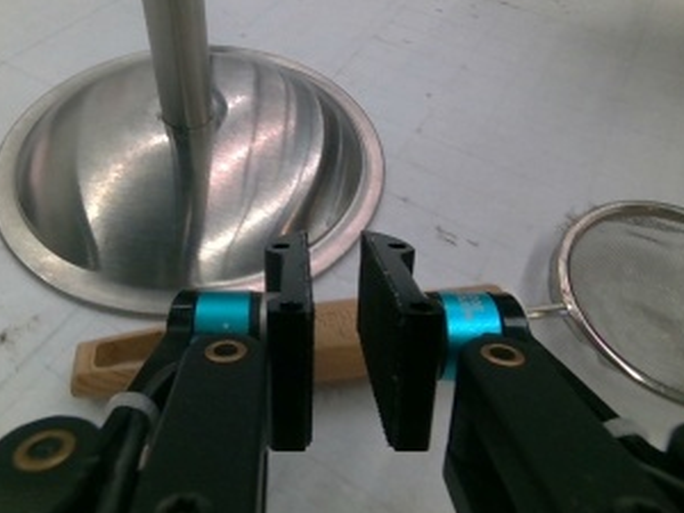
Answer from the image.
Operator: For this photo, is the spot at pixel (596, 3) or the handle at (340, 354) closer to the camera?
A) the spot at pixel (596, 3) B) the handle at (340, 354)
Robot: B)
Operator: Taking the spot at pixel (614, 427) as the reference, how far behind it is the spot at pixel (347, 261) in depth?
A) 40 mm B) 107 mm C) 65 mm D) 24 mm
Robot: B)
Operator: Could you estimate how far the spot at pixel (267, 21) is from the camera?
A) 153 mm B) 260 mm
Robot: B)
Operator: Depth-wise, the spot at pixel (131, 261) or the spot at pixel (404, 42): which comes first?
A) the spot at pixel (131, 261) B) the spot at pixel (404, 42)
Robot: A)
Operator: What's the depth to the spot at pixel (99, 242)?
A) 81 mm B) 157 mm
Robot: B)
